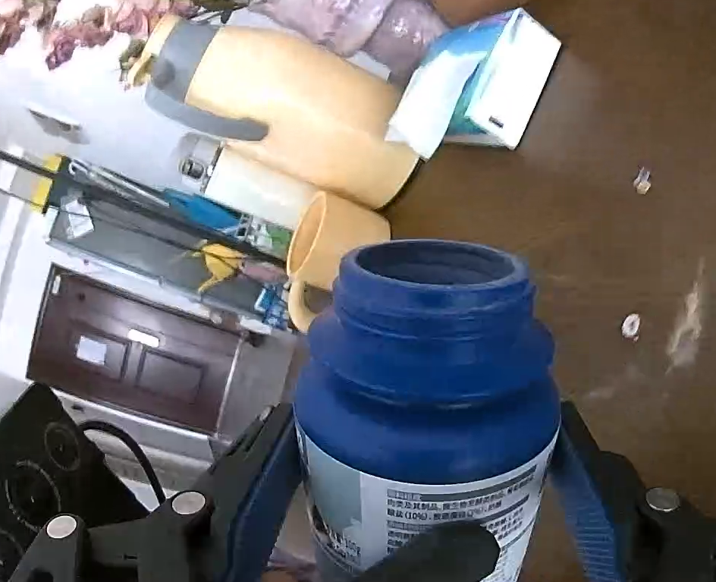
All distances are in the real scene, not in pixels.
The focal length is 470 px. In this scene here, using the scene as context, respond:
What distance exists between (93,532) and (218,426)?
14.716 ft

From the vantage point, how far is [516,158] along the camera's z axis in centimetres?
31.7

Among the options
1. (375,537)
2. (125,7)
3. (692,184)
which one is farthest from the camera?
(125,7)

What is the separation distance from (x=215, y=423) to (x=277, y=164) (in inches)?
163.91

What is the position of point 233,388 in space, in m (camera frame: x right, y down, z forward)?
(-1.171, 0.890, 4.175)

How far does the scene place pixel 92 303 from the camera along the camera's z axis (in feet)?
12.274

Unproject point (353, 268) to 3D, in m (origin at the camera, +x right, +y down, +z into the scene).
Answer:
(-0.001, -0.004, 0.092)

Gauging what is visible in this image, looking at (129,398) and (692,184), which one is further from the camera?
(129,398)

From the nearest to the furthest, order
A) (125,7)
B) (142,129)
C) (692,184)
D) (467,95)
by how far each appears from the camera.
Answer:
(692,184) < (467,95) < (125,7) < (142,129)

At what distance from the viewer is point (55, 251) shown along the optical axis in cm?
354.7

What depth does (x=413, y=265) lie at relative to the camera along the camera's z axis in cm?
10.2

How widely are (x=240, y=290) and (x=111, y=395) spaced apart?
82.81 inches

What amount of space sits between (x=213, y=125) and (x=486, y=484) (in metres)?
0.385

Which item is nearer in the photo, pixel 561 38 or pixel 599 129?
pixel 599 129

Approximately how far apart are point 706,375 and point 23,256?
14.911 ft

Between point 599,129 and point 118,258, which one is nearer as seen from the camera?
point 599,129

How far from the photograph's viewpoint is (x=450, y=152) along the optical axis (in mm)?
410

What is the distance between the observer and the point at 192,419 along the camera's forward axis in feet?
13.427

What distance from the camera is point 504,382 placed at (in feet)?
0.276

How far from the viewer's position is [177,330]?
406.4cm

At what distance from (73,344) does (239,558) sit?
4.445 metres

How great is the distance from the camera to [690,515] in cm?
6.1

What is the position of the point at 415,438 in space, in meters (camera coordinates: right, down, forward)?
(0.010, 0.027, 0.082)
